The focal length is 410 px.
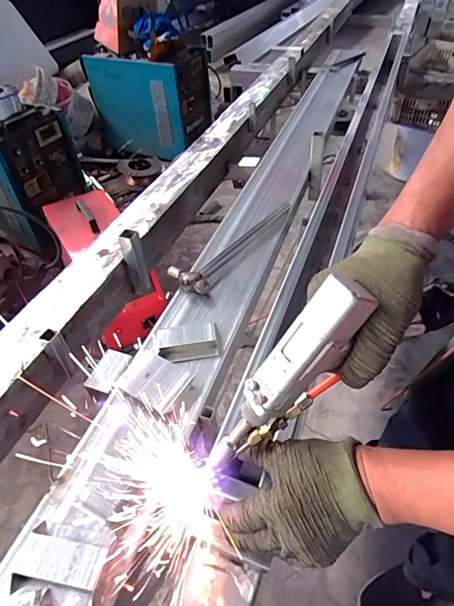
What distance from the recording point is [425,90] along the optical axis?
1.72 meters

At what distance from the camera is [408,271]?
0.33 m

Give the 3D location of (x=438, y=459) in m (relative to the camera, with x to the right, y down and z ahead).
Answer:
(0.171, 0.126, 0.328)

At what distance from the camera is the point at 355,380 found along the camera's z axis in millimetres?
349

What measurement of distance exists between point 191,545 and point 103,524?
112mm

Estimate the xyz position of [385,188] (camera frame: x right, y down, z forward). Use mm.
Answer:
(900, -652, 2264)

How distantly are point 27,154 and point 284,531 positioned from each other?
1.71 meters

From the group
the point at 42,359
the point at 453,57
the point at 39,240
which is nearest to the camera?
the point at 42,359

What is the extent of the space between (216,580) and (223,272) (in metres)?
0.53

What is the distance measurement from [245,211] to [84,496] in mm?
689

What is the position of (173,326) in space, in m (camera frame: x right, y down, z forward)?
(-0.095, 0.042, 0.730)

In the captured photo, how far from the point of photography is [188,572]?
1.507 feet

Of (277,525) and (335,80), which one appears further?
(335,80)

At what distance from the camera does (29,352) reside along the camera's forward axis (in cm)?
65.9

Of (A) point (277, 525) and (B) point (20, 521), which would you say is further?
(B) point (20, 521)

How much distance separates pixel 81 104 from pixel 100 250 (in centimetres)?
200.1

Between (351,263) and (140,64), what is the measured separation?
7.104 ft

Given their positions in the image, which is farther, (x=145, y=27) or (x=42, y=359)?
(x=145, y=27)

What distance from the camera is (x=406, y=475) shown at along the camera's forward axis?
1.090 ft

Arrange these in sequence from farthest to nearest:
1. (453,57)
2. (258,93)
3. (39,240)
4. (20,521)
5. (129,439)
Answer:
1. (453,57)
2. (39,240)
3. (258,93)
4. (20,521)
5. (129,439)

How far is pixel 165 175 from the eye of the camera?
1040 millimetres

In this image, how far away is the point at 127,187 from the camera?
8.023ft

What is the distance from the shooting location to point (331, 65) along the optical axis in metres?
1.69
